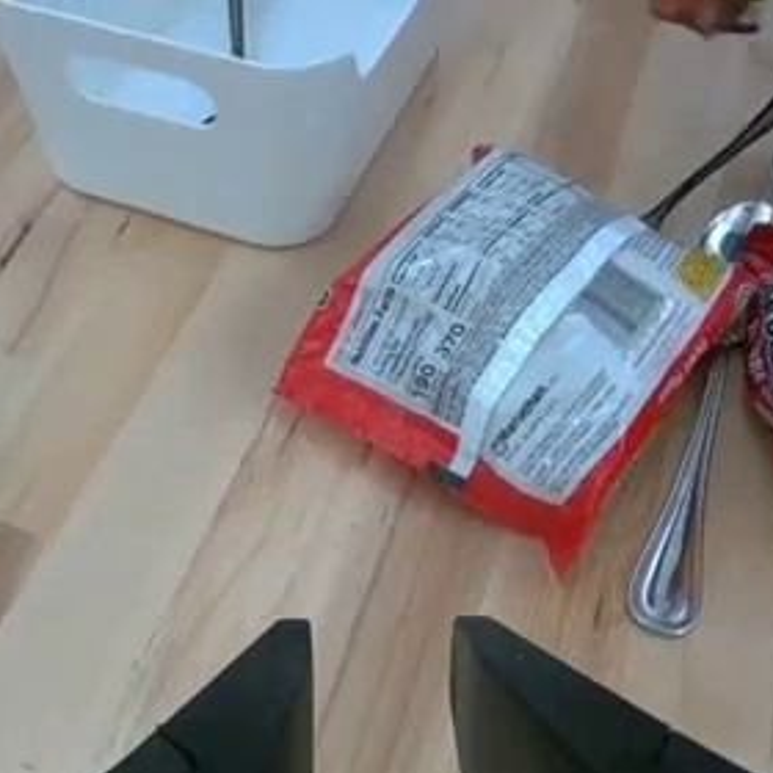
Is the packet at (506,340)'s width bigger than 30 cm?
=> Nope.
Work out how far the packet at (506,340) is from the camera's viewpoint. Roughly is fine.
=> In this image, the depth of the packet at (506,340) is roughly 27 cm.
